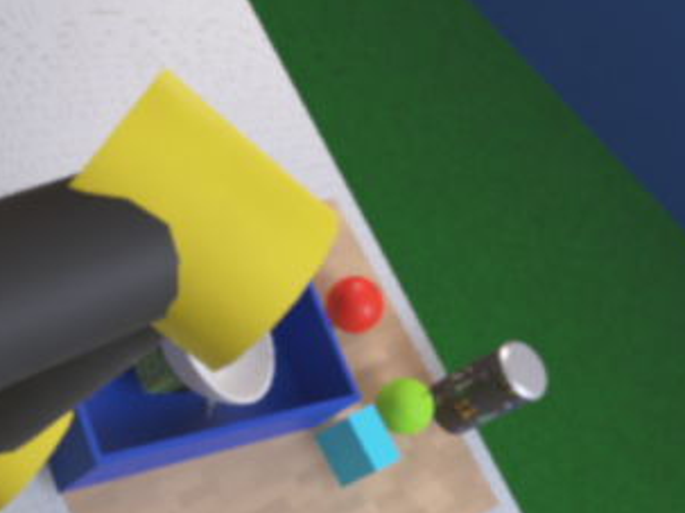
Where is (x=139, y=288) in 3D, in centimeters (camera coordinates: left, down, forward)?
(7.5, 1.1, 35.2)

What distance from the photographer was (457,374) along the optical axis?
3.537ft

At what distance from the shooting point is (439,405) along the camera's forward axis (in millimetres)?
1082

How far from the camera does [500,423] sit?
2.660 metres

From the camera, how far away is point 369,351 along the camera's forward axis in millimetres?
1085

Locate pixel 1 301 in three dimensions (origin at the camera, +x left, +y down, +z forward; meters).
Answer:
(0.114, 0.015, 0.315)

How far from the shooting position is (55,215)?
0.338m

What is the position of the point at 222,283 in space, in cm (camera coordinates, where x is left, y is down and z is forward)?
(4.6, 1.0, 36.7)

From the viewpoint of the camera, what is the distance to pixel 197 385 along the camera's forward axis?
0.802 meters

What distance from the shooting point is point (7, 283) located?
0.316 meters

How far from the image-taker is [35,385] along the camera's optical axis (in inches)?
19.01

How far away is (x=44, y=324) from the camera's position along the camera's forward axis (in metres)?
0.327
